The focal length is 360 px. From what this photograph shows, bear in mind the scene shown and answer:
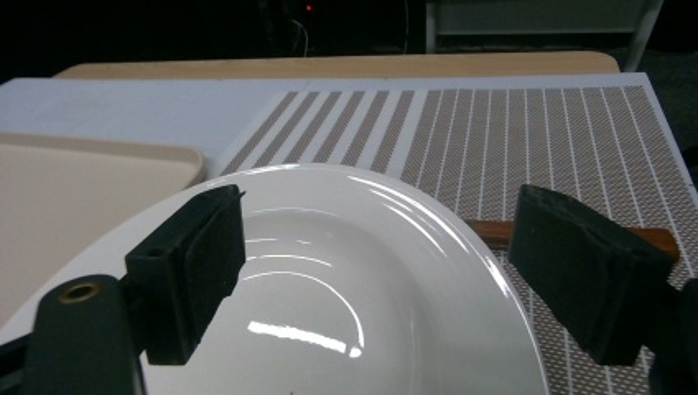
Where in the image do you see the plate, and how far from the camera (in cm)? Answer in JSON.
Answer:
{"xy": [330, 272], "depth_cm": 17.4}

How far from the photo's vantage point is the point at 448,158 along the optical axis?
0.779 feet

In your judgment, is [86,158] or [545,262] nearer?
[545,262]

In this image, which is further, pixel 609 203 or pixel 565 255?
pixel 609 203

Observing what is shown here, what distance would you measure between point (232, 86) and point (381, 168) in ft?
0.74

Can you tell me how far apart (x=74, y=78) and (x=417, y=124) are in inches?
22.25

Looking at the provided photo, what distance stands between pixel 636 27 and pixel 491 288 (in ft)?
4.98

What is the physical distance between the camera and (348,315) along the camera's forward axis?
0.16 m

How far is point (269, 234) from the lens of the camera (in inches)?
7.46

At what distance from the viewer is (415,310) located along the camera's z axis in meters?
0.14

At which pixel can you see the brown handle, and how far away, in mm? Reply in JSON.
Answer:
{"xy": [496, 231], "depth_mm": 178}

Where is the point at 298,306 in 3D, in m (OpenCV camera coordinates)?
(-0.023, 0.051, 0.168)

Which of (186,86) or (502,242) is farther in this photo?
(186,86)

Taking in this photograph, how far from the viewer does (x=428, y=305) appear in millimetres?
134

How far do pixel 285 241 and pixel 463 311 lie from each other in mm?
97

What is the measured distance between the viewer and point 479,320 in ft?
0.40

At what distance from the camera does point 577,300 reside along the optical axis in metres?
0.08

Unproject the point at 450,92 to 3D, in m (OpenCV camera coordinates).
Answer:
(0.085, -0.087, 0.297)

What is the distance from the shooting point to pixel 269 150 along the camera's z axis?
0.28 metres
